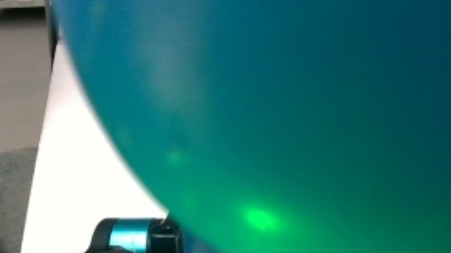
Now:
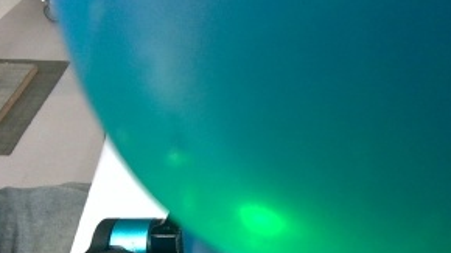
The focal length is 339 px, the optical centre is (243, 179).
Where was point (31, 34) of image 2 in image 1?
out of view
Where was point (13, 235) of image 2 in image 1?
out of view
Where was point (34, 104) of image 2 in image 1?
out of view
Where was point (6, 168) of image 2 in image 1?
out of view
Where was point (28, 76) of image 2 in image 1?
out of view
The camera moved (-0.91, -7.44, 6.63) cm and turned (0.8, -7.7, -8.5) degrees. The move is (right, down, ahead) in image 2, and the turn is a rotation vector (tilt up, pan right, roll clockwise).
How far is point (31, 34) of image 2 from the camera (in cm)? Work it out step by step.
Same point in image 1: out of view, so can't triangulate
Depth ≈ 193.3 cm
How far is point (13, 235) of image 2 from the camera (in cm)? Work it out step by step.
Same point in image 1: out of view, so can't triangulate
Depth ≈ 33.0 cm
